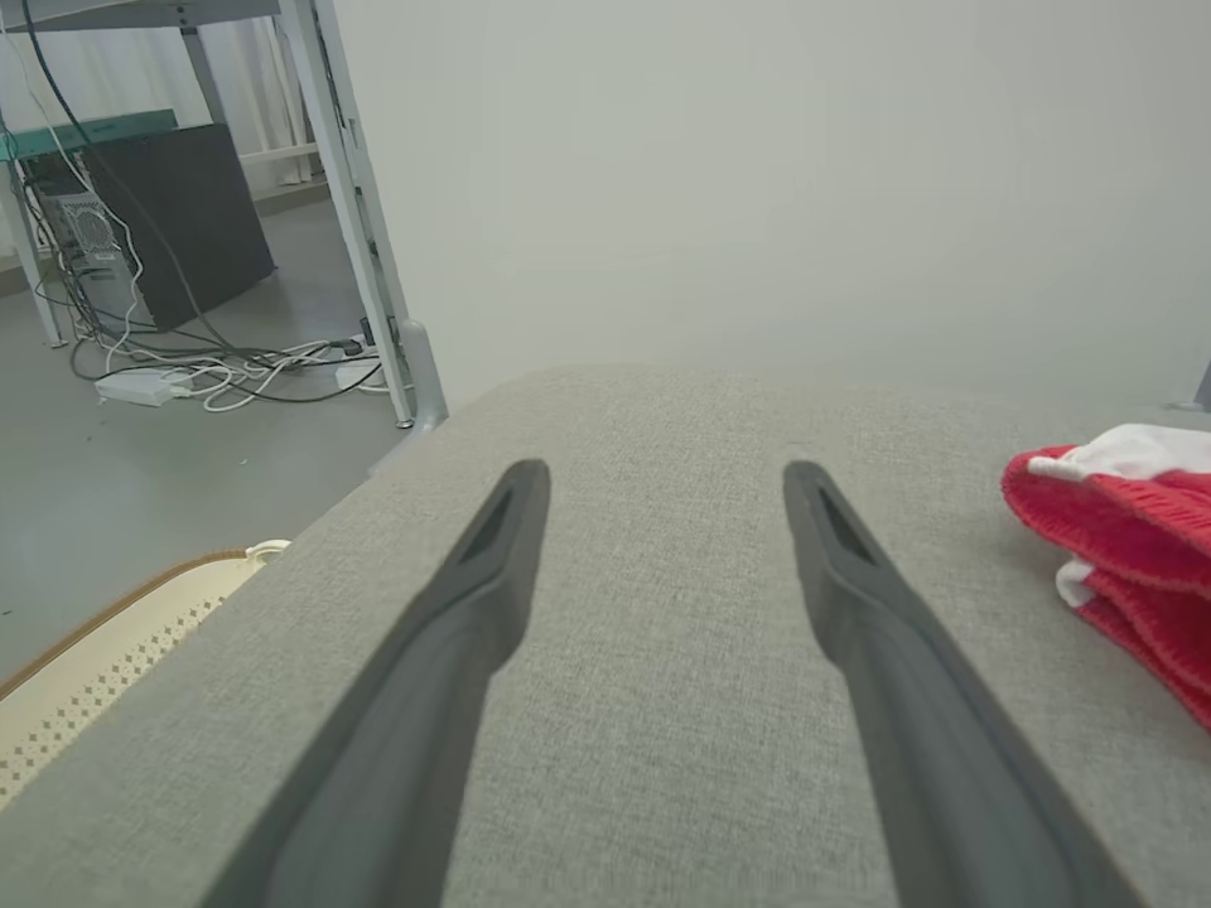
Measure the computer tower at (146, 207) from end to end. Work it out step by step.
Physical size ≈ 46.5 cm
Edge pixels: (124, 139), (185, 322)
Size in pixels = √((185 − 124)² + (322 − 139)²) = 193 px
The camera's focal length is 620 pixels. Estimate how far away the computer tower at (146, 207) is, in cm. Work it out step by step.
Distance from the camera = focal length × physical size / size in pixels = 620 × 46.5 / 193 = 149.4 cm
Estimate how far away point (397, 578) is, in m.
0.27
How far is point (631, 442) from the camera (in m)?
0.36
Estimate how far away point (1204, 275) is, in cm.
57.4
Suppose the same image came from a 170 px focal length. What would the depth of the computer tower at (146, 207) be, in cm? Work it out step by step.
Distance from the camera = focal length × physical size / size in pixels = 170 × 46.5 / 193 = 41.0 cm
